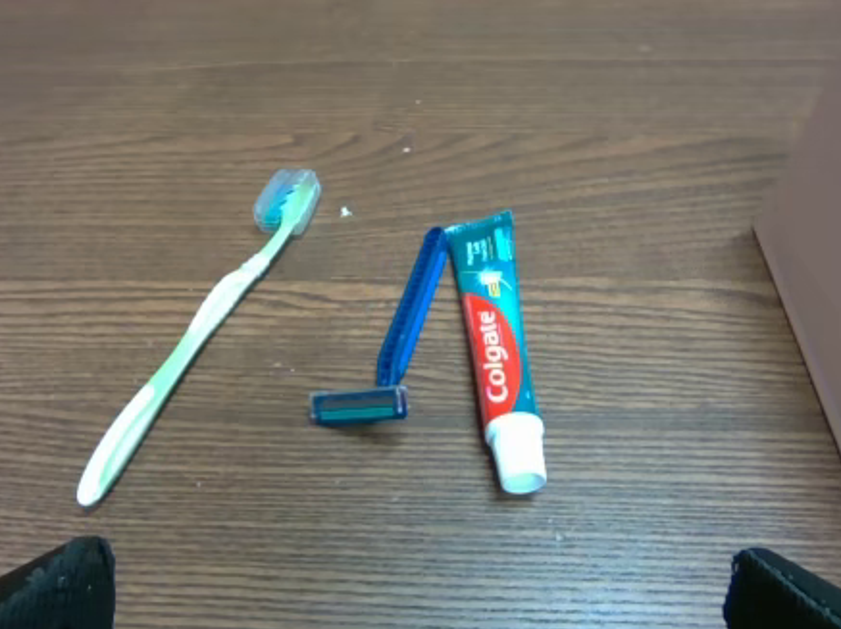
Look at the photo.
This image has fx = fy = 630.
<question>Quick one: lateral offset from the jaws to the toothpaste tube @ (x=495, y=347)? Reply in plain English.</question>
<answer>0.03 meters to the right, approximately.</answer>
<question>Is the blue razor @ (x=401, y=335) sitting left or right of the fingertips? Reply in plain English.</question>
<answer>That's left.</answer>
<question>How big is the gap between the gripper tips and the green toothbrush @ (x=187, y=349)? Reply in plain English.</question>
<answer>My estimate: 0.20 meters.</answer>
<question>Is the gripper going to be short of the blue razor @ (x=401, y=335) even after moving 0.1 meters in the direction it points?</question>
<answer>yes</answer>
